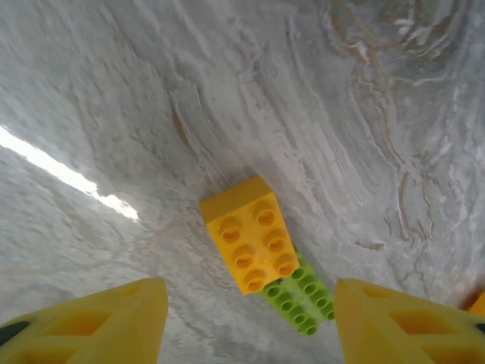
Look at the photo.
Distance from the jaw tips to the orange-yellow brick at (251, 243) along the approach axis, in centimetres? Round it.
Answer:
The orange-yellow brick at (251, 243) is 4 centimetres ahead.
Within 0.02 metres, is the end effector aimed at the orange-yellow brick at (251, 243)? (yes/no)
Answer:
Yes.
